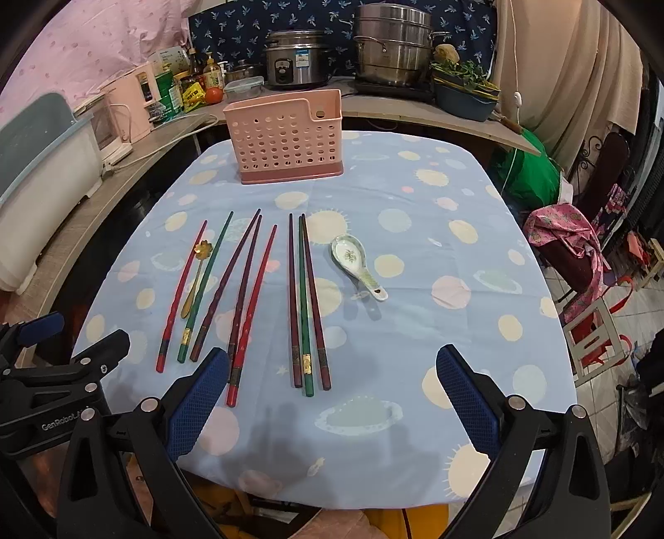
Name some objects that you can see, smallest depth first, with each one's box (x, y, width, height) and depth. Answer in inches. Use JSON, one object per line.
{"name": "red chopstick", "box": [156, 220, 52, 153], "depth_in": 8.7}
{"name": "red chopstick", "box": [302, 214, 29, 177], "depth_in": 8.9}
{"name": "green chopstick", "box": [298, 216, 16, 181], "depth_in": 9.0}
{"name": "red chopstick", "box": [288, 214, 15, 174], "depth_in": 9.0}
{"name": "red chopstick", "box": [227, 225, 50, 182], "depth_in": 9.1}
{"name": "red chopstick", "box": [227, 215, 35, 148], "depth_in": 9.7}
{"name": "green chopstick", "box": [178, 211, 56, 152], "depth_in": 9.7}
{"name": "red chopstick", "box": [190, 209, 71, 153], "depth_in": 10.0}
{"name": "white ceramic spoon", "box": [331, 234, 57, 68], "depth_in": 12.2}
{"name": "gold metal spoon", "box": [181, 240, 31, 79], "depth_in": 12.5}
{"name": "pink plastic basket", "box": [224, 89, 119, 95], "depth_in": 14.0}
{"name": "clear plastic container", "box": [224, 76, 40, 27], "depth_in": 27.0}
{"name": "green plastic bag", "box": [493, 130, 67, 81], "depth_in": 27.3}
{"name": "red tomato", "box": [205, 87, 18, 18], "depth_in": 28.3}

